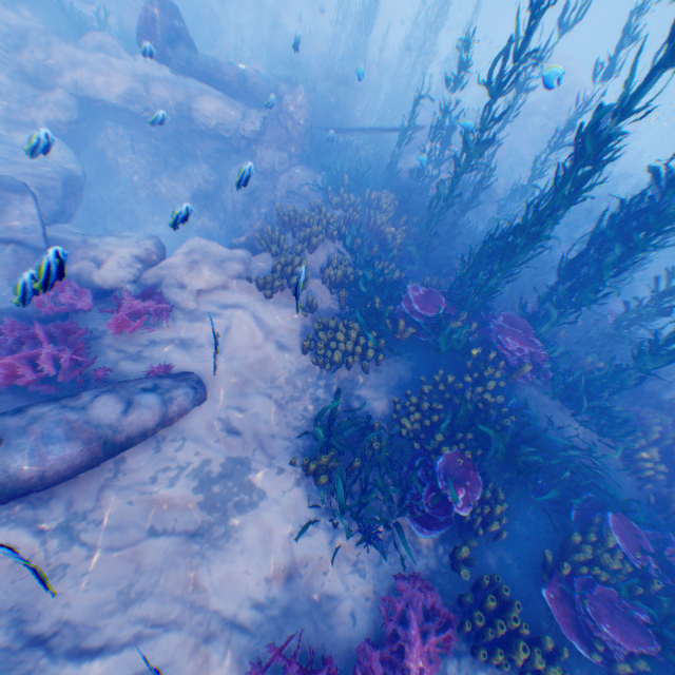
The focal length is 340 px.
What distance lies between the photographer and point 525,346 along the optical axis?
7.55 metres

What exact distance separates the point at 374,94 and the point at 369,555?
2595cm

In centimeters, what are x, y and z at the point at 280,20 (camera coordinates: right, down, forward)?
(-469, -2584, 2752)

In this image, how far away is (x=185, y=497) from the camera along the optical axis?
563cm

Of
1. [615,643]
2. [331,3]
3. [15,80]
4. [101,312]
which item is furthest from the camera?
[331,3]

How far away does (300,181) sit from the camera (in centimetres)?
1348

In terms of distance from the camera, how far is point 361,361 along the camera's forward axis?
8102 mm

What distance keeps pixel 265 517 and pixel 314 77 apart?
2425 centimetres

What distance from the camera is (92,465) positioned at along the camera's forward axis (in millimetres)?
5520

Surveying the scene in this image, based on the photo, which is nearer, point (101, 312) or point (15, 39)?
point (101, 312)

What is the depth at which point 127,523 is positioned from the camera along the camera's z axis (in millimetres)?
5215

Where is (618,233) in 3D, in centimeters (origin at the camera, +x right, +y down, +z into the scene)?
(605, -224, 726)

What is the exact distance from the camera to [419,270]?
436 inches

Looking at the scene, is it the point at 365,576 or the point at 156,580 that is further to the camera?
the point at 365,576

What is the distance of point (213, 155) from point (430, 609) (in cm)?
1791

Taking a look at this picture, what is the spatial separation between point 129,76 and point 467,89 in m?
35.8

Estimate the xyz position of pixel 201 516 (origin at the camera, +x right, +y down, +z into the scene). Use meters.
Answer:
(-2.22, 2.93, 5.53)

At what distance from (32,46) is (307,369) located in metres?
17.1

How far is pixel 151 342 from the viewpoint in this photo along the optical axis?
7.20 m

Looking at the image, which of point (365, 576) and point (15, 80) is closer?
point (365, 576)

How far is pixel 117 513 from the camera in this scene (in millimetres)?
5262

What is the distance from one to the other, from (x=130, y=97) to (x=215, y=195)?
4.59 metres

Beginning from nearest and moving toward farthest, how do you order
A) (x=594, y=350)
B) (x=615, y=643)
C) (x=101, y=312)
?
(x=615, y=643)
(x=101, y=312)
(x=594, y=350)
